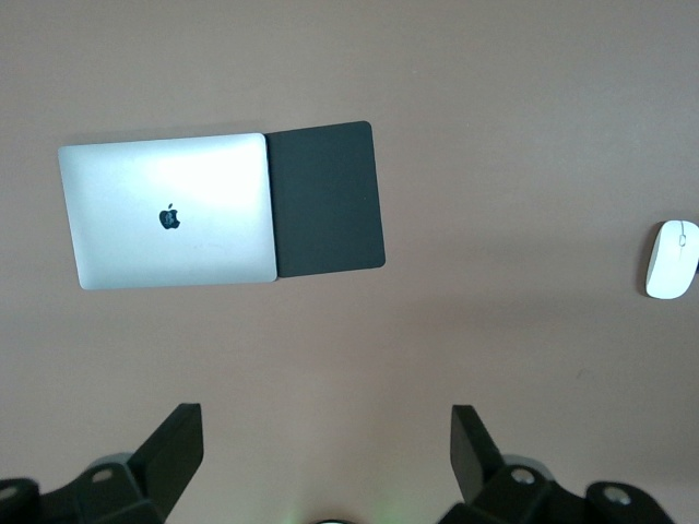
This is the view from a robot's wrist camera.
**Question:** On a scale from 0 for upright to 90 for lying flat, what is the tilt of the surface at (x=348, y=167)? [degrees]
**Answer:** 90 deg

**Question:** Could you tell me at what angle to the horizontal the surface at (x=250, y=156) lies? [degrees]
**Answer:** 2 deg

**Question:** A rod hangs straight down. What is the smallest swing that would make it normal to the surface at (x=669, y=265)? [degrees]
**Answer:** 5 deg

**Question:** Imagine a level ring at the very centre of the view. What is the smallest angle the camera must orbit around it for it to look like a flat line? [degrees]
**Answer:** 81 deg

